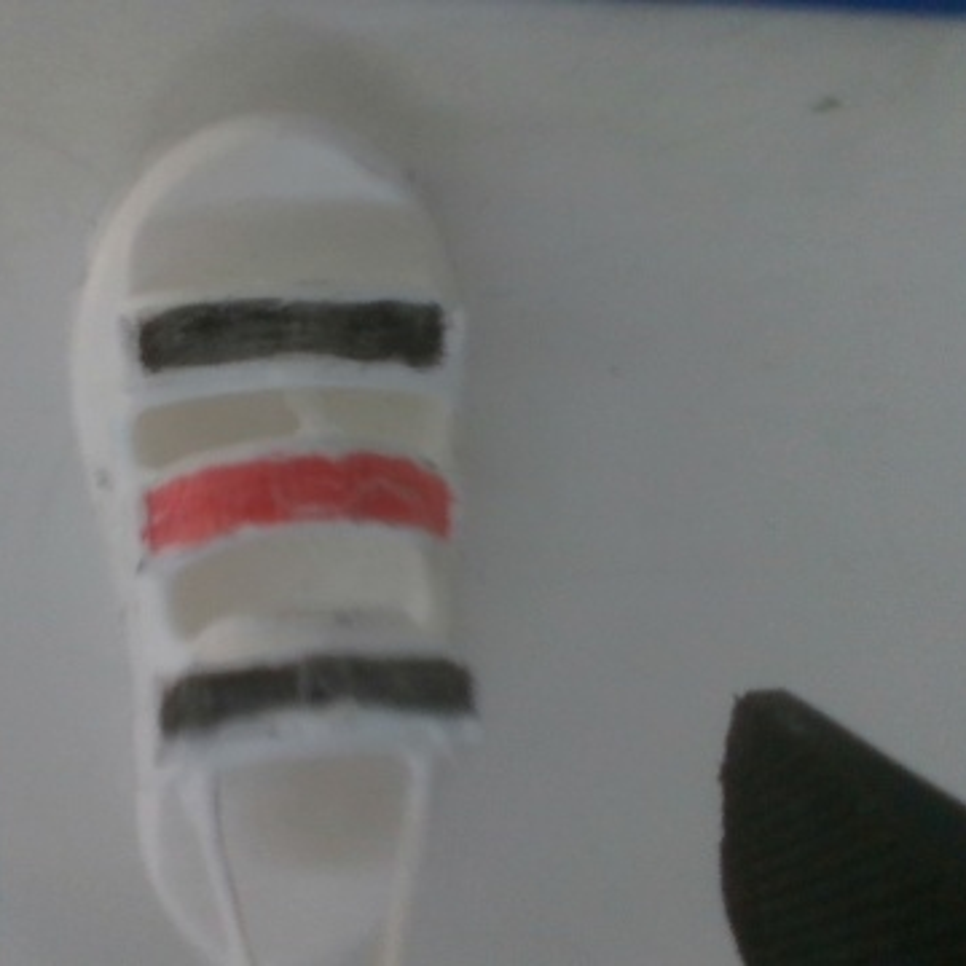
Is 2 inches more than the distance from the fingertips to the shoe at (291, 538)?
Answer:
yes
